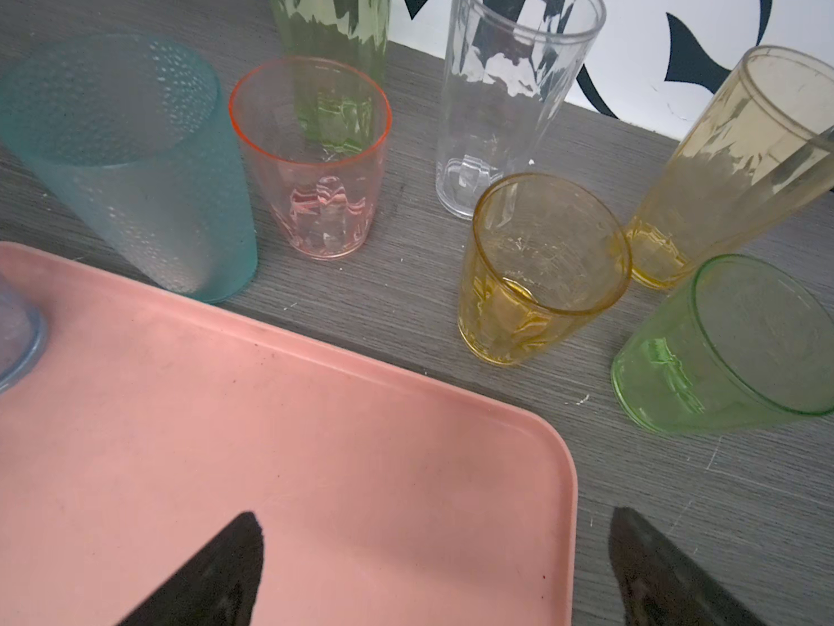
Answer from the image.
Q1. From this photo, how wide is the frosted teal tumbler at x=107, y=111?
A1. 8.1 centimetres

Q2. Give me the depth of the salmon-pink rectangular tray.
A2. 20.6 centimetres

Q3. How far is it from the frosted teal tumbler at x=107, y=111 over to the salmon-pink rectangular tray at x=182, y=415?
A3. 14.7 centimetres

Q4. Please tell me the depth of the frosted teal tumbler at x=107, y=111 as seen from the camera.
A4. 18.3 centimetres

